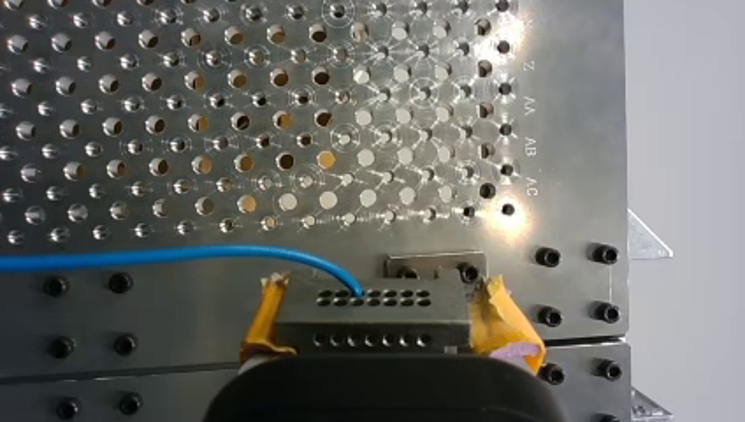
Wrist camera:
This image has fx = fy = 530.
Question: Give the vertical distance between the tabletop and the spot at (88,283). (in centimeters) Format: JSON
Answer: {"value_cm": 0.0}

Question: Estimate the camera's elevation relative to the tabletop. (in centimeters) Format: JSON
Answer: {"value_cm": 26.3}

